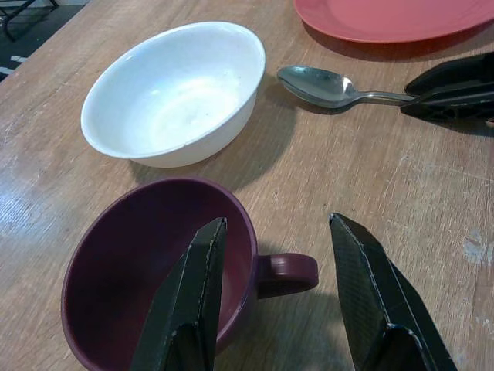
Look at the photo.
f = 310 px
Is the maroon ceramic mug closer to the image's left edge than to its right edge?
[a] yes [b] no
[a] yes
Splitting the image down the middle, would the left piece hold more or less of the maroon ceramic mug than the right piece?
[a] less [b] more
[b] more
